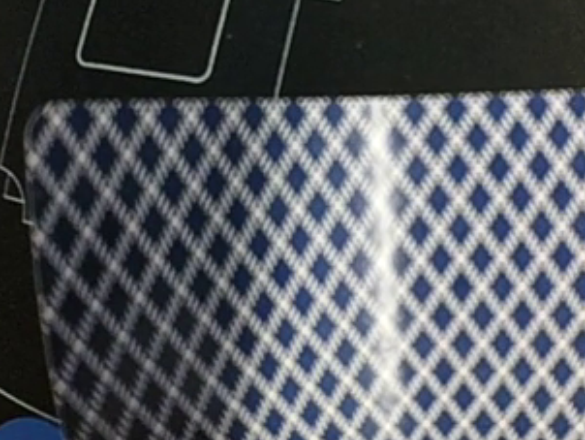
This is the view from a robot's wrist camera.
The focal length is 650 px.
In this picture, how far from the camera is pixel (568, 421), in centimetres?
Pixel (568, 421) lies at roughly 6 centimetres from the camera.
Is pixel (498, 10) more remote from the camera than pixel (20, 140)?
No.
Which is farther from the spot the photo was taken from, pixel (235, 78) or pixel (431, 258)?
Of the pair pixel (235, 78) and pixel (431, 258), the one farther out is pixel (235, 78).
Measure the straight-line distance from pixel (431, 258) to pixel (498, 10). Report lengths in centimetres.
A straight line from pixel (431, 258) to pixel (498, 10) would be 12 centimetres long.
